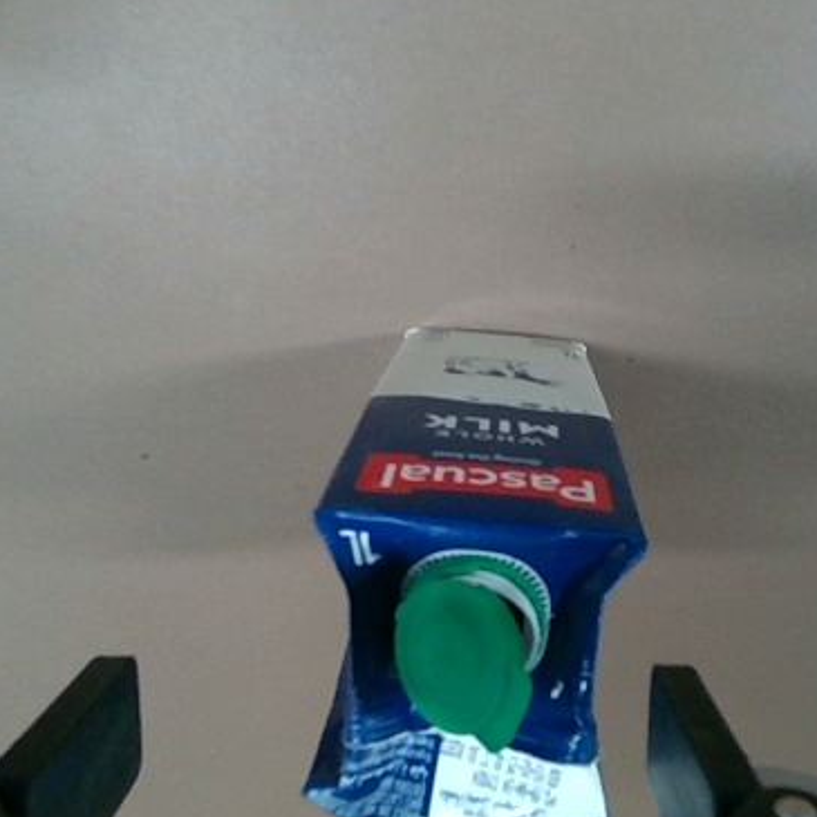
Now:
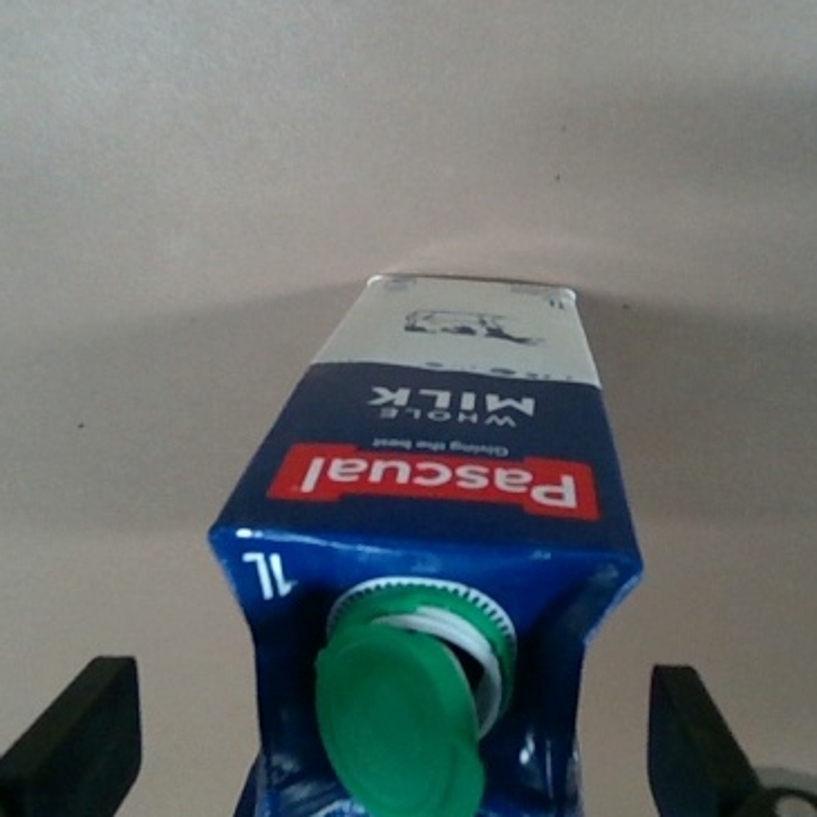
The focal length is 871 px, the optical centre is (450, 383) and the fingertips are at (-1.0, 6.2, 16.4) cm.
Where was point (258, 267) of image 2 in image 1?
[310, 319]
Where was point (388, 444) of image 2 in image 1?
[445, 455]
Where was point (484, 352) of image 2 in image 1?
[514, 390]
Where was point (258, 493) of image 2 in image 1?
[348, 487]
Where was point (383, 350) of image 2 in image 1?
[430, 386]
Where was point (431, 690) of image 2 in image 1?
[490, 628]
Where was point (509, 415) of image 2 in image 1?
[538, 437]
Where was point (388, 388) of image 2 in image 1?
[438, 415]
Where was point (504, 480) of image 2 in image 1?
[538, 482]
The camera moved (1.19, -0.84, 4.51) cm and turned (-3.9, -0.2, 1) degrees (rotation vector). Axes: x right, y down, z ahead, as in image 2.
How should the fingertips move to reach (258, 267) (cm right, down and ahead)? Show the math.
Match in image 1: (310, 319)
Lens distortion: small
Corrected for the turn = (310, 319) rotated by (3.9, 0.2, -1) degrees = (310, 262)
Parallax in x = 310 - 258 = 52 px
Pixels from centre = 310 - 450 = -140 px
Depth = (focal length * move right - pixels from centre * move ahead) / parallax = (871 * 1.19 - (-140) * 4.51) / 52 = (1036.49 - (-631.4)) / 52 = 1667.89 / 52 = 32.1 cm
Right of the camera = (x - centre x) * depth / focal length = (258 - 450) * 32.1 / 871 = -7.1 cm
Down from the camera = (y - centre y) * depth / focal length = (267 - 383) * 32.1 / 871 = -4.3 cm
From the fingertips = (right, down, depth) - fingertips = (-7.1, -4.3, 32.1) - (-1.0, 6.2, 16.4) = (-6.1, -10.5, 15.7) cm
Between the fingers? no
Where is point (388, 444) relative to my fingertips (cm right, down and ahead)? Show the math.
Match in image 1: (445, 455)
Lens distortion: small
Corrected for the turn = (445, 455) rotated by (3.9, 0.2, -1) degrees = (449, 396)
Parallax in x = 449 - 388 = 61 px
Pixels from centre = 449 - 450 = -1 px
Depth = (focal length * move right - pixels from centre * move ahead) / parallax = (871 * 1.19 - (-1) * 4.51) / 61 = (1036.49 - (-4.51)) / 61 = 1041 / 61 = 17.1 cm
Right of the camera = (x - centre x) * depth / focal length = (388 - 450) * 17.1 / 871 = -1.2 cm
Down from the camera = (y - centre y) * depth / focal length = (444 - 383) * 17.1 / 871 = 1.2 cm
From the fingertips = (right, down, depth) - fingertips = (-1.2, 1.2, 17.1) - (-1.0, 6.2, 16.4) = (-0.2, -5.0, 0.7) cm
Between the fingers? no
